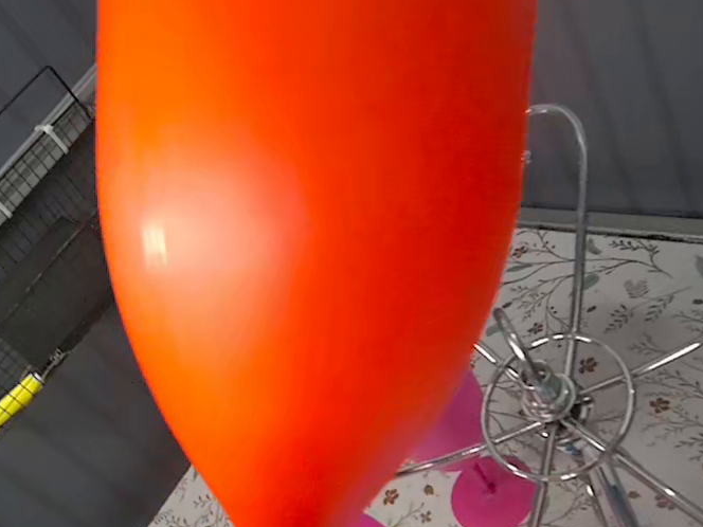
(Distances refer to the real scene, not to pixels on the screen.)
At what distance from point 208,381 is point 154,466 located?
2.722 ft

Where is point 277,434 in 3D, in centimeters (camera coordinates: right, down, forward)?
(-1.3, 2.6, 11.3)

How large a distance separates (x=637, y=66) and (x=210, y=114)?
2.111 ft

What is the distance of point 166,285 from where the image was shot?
0.370 ft

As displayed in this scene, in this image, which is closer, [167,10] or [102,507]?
[167,10]

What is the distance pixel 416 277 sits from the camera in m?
0.111

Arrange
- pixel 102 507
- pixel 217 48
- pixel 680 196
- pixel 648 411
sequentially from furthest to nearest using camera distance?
pixel 102 507 → pixel 680 196 → pixel 648 411 → pixel 217 48

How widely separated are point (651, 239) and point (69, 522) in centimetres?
70.1

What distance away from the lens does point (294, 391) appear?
110mm

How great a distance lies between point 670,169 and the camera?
742 mm

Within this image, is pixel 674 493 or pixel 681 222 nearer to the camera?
pixel 674 493

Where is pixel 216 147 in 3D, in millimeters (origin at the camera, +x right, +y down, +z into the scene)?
(-21, -15, 105)

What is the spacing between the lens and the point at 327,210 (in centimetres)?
10.5

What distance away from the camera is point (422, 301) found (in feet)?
0.369

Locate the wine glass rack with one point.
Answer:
[560,392]

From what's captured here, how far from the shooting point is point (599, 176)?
0.801 metres

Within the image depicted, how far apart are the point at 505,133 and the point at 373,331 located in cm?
3.7

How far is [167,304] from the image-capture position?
113 mm
